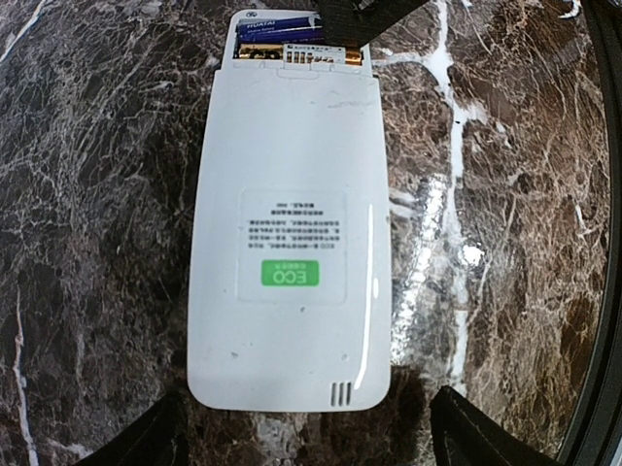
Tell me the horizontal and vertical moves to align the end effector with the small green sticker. Left by 0.9 cm; up by 4.2 cm
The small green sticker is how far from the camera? 8.7 cm
